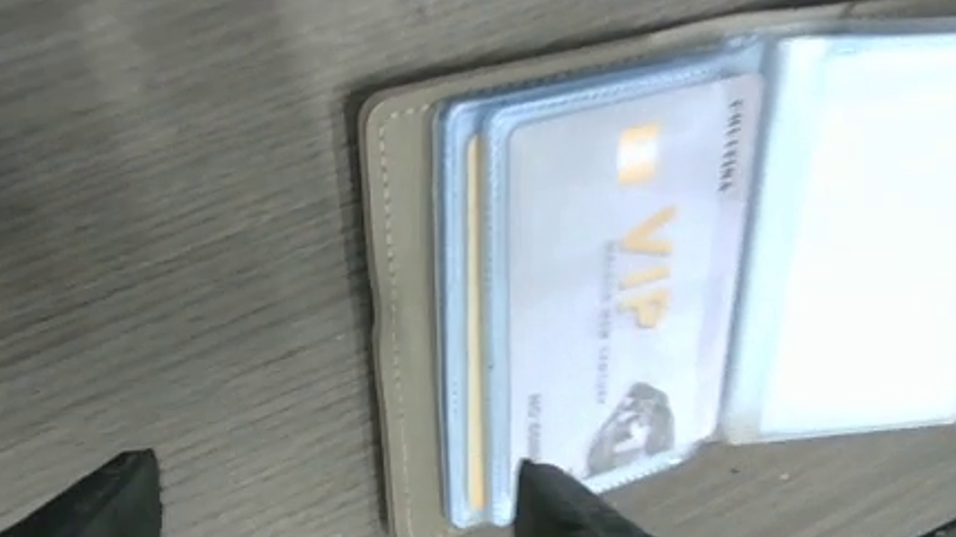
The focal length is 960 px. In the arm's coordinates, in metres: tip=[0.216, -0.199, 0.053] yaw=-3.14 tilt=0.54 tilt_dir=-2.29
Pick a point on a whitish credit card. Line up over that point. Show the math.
Whitish credit card: pixel (628, 171)
Where the gripper would land: (254, 360)
Gap right in the image ≈ 0.070 m
Gap up in the image ≈ 0.034 m
Image right, in the arm's axes = (cos(yaw), sin(yaw)) = (cos(-3.14), sin(-3.14)) = (-1.000, -0.002)
Image up, in the arm's axes = (-sin(yaw), cos(yaw)) = (0.002, -1.000)
Move = gap right × image right + gap up × image up = 0.070 × (-1.000, -0.002) + 0.034 × (0.002, -1.000) = (-0.070, -0.034) m
New position = tip + move = (0.216, -0.199) + (-0.070, -0.034) = (0.146, -0.233) m
Distance to move = √((-0.070)² + (-0.034)²) = 0.078 m
Lined up already (within 0.02 m)? 0.078 ≥ 0.02, so no
